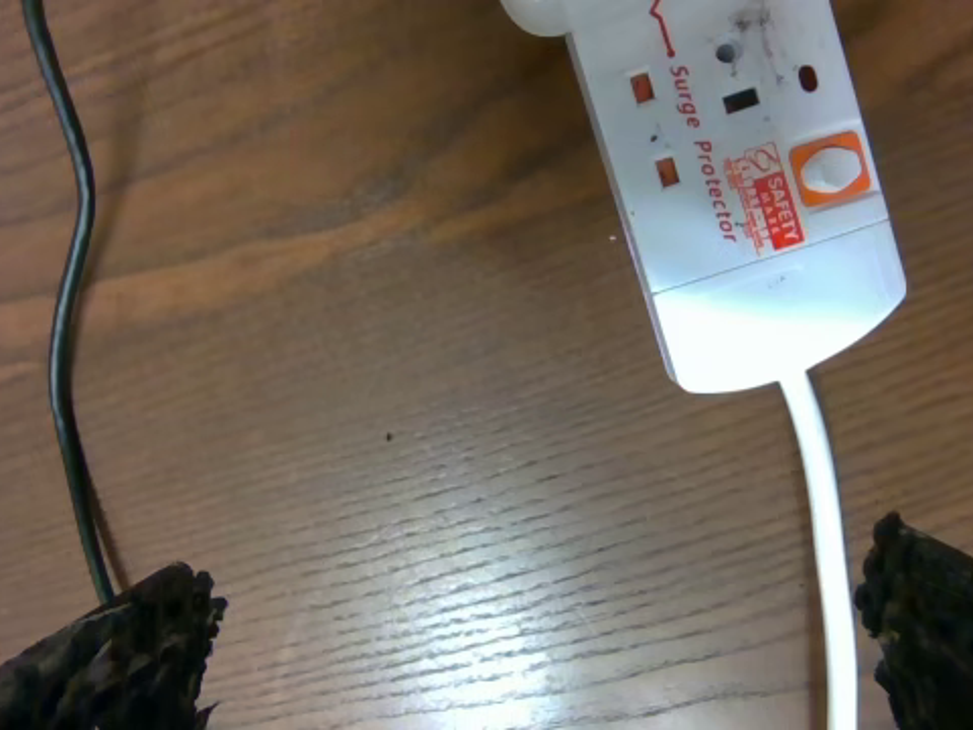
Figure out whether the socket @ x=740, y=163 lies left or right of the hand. right
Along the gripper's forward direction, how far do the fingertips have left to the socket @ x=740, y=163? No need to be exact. around 100 mm
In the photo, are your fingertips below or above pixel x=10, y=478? below
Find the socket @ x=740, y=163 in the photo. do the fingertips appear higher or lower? lower
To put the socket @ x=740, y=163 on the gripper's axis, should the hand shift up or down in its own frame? up
